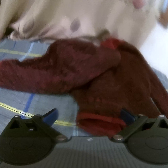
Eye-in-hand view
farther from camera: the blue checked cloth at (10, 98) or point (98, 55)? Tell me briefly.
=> Of the two, the blue checked cloth at (10, 98) and point (98, 55), the farther is point (98, 55).
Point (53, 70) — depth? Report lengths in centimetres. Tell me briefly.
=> Point (53, 70) is at a depth of 22.8 centimeters.
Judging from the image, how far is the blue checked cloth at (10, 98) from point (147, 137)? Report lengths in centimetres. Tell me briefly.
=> As the crow flies, the blue checked cloth at (10, 98) to point (147, 137) is 24.3 centimeters.
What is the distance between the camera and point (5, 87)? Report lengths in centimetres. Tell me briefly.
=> The camera sees point (5, 87) at a depth of 18.2 centimeters.
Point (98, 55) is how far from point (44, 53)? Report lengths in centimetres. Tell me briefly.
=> Measured point to point, point (44, 53) and point (98, 55) are 18.5 centimeters apart.
